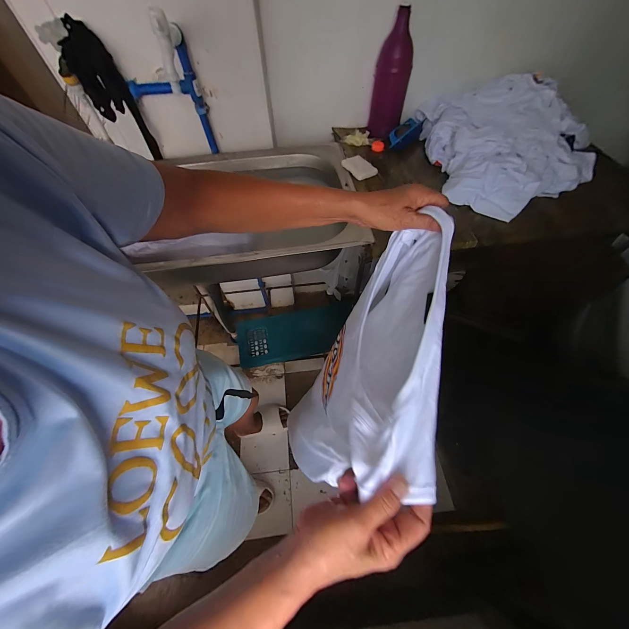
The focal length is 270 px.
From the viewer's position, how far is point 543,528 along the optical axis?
2.776 feet

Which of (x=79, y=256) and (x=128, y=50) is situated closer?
(x=79, y=256)

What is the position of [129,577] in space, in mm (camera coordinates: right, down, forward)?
(-123, 175, 176)

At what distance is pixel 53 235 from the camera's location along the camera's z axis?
0.169 meters

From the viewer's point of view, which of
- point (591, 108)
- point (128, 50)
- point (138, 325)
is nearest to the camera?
point (138, 325)

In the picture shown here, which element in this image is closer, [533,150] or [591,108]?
[533,150]

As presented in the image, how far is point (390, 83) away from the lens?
26.14 inches

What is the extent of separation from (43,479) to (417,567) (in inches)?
47.08

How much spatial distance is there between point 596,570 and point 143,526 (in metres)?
1.182

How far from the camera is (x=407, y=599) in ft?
2.683

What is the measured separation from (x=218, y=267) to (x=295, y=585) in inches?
19.74

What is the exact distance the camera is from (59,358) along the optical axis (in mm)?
153

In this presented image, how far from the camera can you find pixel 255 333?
1.067m

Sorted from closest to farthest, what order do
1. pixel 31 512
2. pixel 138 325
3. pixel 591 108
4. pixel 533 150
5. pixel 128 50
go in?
pixel 31 512
pixel 138 325
pixel 533 150
pixel 128 50
pixel 591 108

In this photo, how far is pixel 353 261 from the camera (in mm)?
844

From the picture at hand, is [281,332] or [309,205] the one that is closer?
[309,205]

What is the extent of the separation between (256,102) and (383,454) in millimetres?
811

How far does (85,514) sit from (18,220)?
0.170 meters

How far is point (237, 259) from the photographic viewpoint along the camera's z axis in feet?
1.732

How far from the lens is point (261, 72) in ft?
2.045

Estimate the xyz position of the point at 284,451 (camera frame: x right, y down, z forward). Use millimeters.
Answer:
(-125, 562, 1087)

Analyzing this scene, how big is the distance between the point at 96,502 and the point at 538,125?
94.1 cm

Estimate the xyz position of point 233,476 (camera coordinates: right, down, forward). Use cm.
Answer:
(-16.1, 32.5, 53.2)
